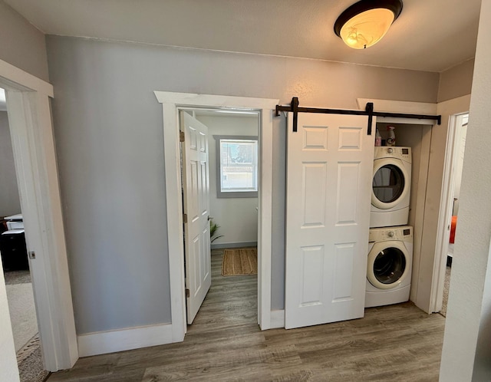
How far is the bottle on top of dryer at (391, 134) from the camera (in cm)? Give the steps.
Edge pixels: (391, 125), (390, 146)
Physical size ≈ 21.7 cm
Size in the image = √((391 - 390)² + (146 - 125)²) = 21 px
Focal length ≈ 210 px
Depth = focal length × physical size / size in the image = 210 × 21.7 / 21 = 217.0 cm
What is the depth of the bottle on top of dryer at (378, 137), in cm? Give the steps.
Edge pixels: (377, 128), (377, 146)
Physical size ≈ 18.3 cm
Size in the image = 146 - 128 = 18 px
Depth = focal length × physical size / size in the image = 210 × 18.3 / 18 = 213.5 cm
